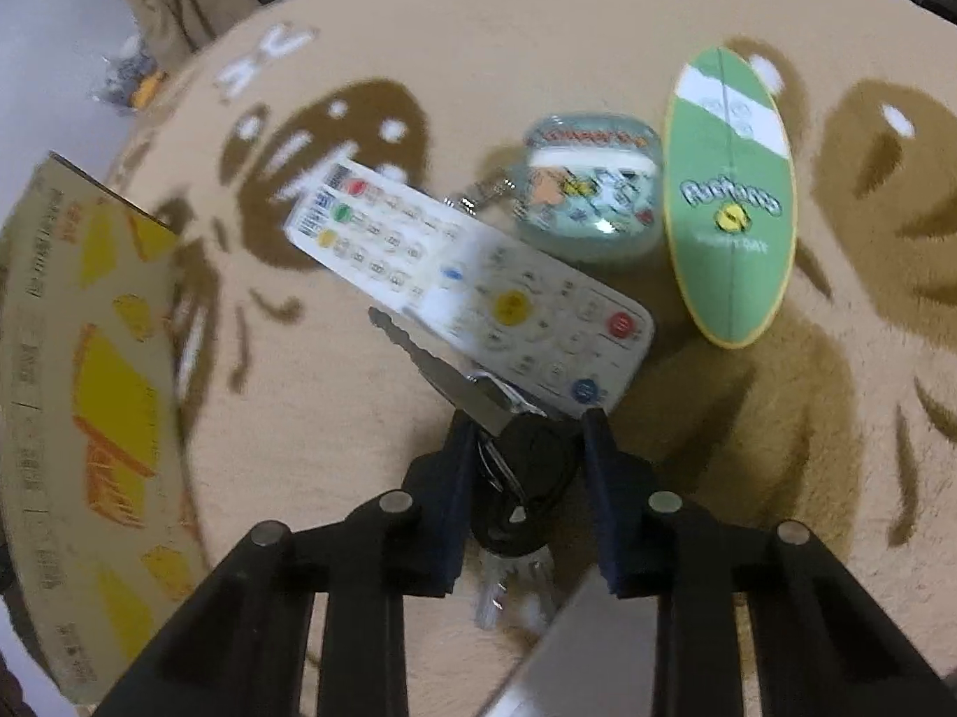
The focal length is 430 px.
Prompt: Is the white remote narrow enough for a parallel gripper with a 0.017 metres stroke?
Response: No.

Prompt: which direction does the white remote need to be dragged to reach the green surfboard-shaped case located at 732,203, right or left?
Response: Right.

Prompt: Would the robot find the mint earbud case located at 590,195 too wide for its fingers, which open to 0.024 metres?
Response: Yes.

